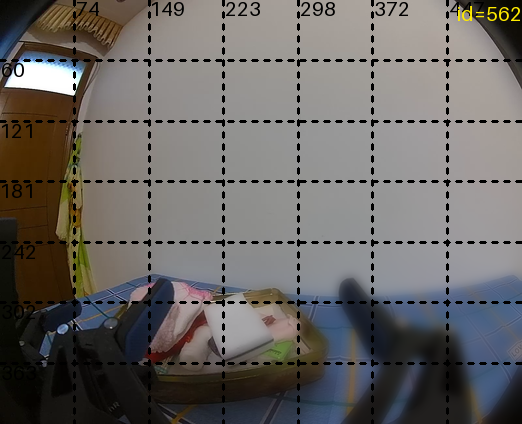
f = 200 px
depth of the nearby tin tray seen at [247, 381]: 16 centimetres
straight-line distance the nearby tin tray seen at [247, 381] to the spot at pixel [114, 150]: 95 centimetres
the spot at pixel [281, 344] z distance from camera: 22 centimetres
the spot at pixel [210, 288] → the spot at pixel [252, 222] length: 20 centimetres
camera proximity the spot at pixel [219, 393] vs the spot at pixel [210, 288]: The spot at pixel [219, 393]
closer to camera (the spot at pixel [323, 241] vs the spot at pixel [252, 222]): The spot at pixel [323, 241]
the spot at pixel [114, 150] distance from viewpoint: 69 centimetres
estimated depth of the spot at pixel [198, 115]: 51 centimetres
